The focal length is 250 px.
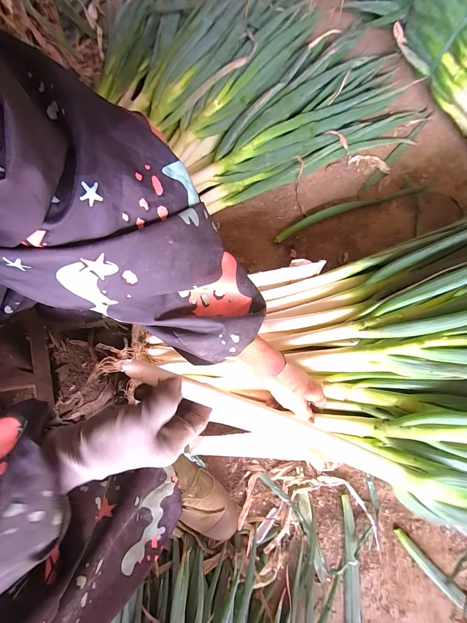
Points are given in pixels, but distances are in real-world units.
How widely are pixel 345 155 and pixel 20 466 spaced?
0.87 metres

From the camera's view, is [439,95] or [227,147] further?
[439,95]

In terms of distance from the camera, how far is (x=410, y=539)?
0.45 meters

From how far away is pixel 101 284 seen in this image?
0.20 meters

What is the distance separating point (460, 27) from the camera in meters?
0.66

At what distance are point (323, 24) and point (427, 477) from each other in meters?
1.07

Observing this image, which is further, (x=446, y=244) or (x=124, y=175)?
(x=446, y=244)

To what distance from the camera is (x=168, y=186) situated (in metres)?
0.22

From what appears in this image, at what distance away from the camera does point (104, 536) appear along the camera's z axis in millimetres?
244

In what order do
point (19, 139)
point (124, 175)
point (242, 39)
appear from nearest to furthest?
point (19, 139)
point (124, 175)
point (242, 39)

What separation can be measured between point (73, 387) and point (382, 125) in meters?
1.00

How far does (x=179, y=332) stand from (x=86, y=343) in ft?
1.25

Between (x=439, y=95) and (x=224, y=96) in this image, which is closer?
(x=224, y=96)

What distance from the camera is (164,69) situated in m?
0.64

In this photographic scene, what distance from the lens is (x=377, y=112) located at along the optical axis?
2.449ft

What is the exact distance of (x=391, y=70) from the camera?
0.80 meters

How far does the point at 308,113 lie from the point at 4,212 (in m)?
0.72

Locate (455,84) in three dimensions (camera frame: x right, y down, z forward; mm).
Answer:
(520, -523, 707)

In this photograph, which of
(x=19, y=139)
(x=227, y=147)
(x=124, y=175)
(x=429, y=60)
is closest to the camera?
(x=19, y=139)

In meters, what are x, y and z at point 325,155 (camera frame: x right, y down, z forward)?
(0.223, -0.375, 0.701)

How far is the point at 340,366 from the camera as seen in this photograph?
0.39m

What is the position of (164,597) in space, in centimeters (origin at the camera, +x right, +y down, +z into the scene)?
(-11.4, 47.3, 34.8)

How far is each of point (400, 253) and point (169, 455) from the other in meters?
0.47
